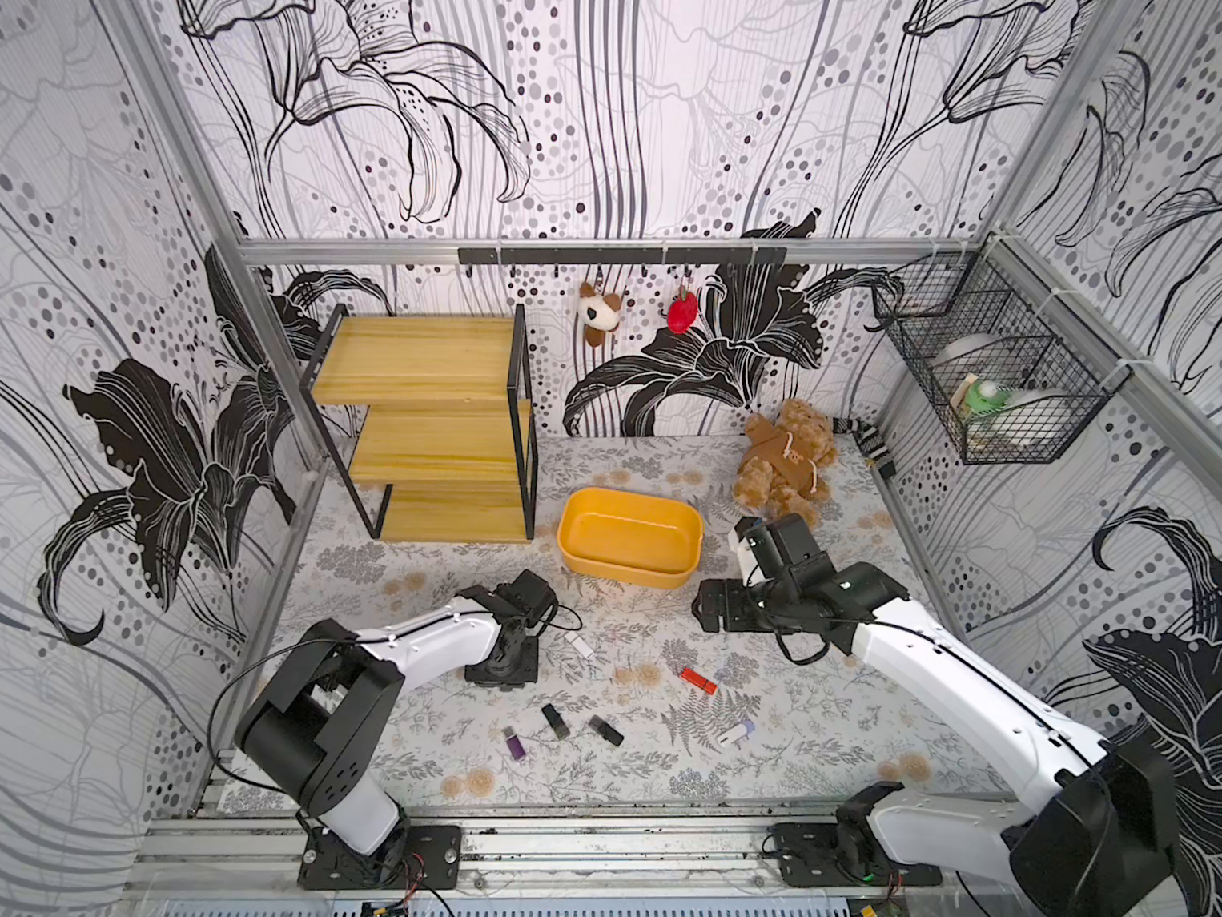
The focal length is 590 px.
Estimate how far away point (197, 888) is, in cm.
74.2
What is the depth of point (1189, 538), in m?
0.639
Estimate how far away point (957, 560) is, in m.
1.033
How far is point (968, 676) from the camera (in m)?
0.476
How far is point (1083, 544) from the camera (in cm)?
77.9
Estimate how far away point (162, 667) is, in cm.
81.0
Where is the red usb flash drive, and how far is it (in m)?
(692, 676), 0.912 m
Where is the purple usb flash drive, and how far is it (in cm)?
(516, 746), 84.5 cm
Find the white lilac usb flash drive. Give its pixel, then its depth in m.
(745, 728), 0.850 m
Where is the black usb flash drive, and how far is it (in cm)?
(559, 725), 85.9 cm
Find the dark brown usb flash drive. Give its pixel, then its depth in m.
(615, 738), 0.850 m
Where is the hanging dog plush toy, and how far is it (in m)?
(600, 311), 0.958 m
